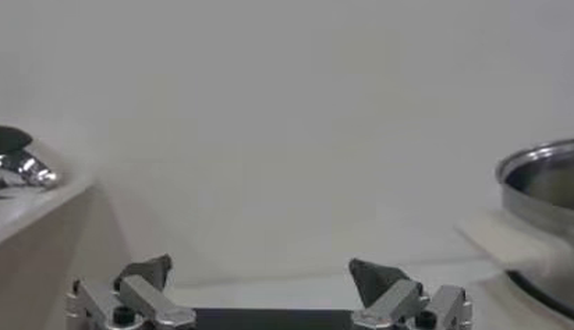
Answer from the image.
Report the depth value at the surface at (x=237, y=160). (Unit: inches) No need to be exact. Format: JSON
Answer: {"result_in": 28}
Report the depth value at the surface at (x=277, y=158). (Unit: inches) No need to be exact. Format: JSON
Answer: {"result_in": 28}
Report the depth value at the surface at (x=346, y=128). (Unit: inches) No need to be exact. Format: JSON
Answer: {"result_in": 28}
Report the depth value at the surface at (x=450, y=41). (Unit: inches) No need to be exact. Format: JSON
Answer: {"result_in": 26}
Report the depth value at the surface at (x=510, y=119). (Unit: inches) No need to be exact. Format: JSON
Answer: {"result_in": 27}
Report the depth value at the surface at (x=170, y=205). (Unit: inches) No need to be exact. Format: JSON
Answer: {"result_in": 29}
